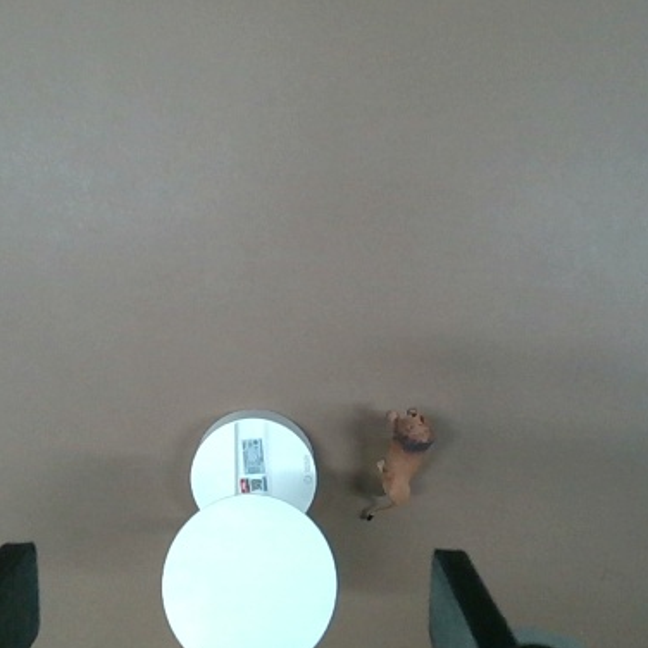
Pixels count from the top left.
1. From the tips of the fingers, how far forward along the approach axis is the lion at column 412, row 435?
0.421 m.
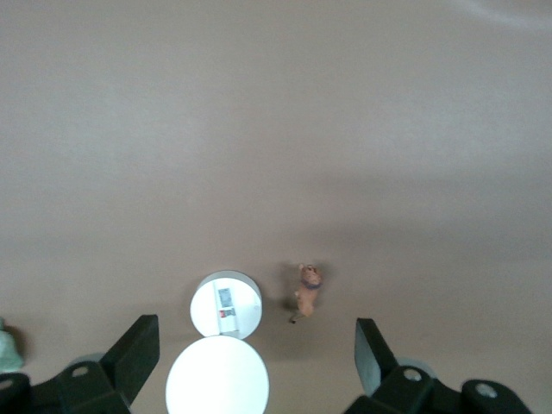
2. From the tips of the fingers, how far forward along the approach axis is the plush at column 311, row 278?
0.361 m.
